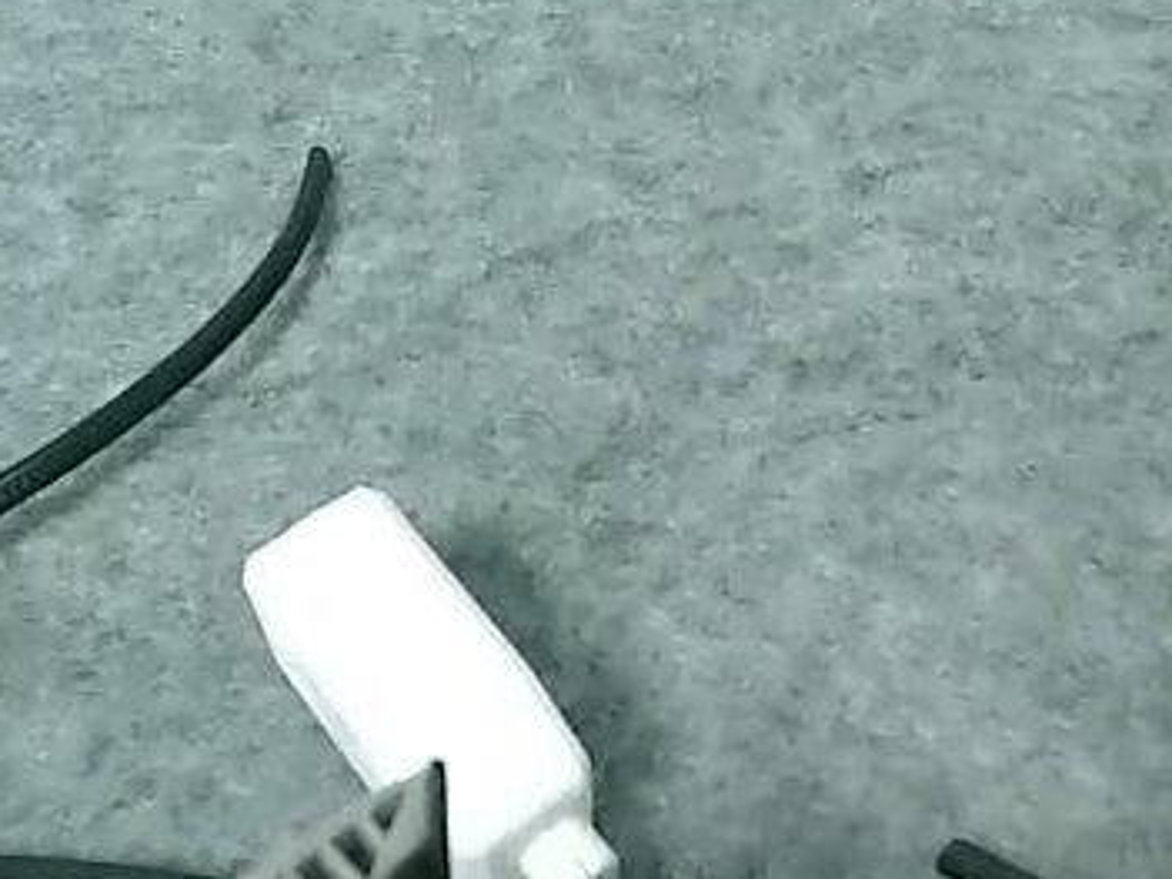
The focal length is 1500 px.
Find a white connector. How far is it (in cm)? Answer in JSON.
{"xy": [405, 673], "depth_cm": 18.2}
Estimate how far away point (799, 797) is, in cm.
19.7
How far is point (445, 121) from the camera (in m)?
0.273
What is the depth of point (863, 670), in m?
0.205
